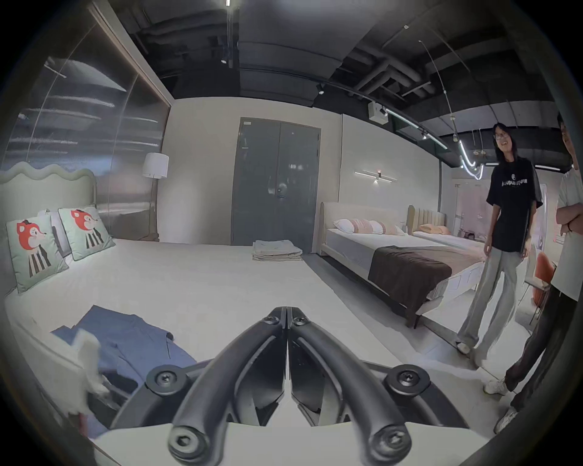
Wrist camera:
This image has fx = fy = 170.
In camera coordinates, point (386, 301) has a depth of 152.4 centimeters.
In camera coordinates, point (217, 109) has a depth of 230.1 centimeters.
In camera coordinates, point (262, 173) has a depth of 271.1 centimeters.
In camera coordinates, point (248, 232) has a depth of 283.1 centimeters.
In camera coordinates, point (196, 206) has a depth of 253.0 centimeters.
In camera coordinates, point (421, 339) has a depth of 91.6 centimeters.
